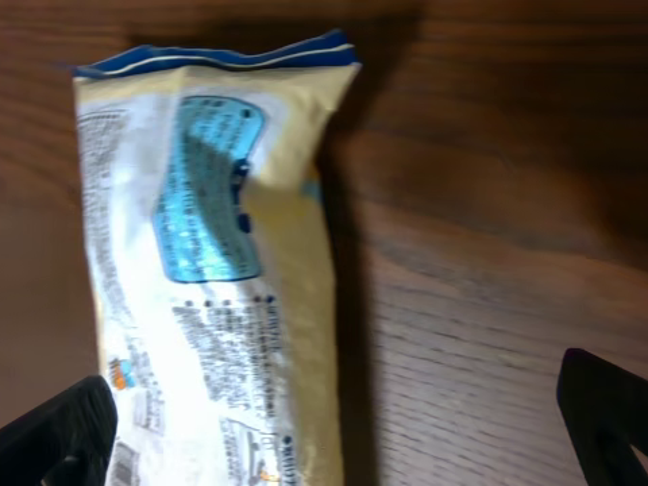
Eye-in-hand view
Q1. I'm aiming for the barcode seen at (x=126, y=456): left or right from here?
A1. My answer: left.

Q2. How far ahead of the fingertips, along the approach axis, is the barcode seen at (x=126, y=456)?
A2. Around 0.055 m to go.

Q3. Camera frame question: should the TCP go up or down to point at the barcode seen at (x=126, y=456)?
A3. Move down in the image.

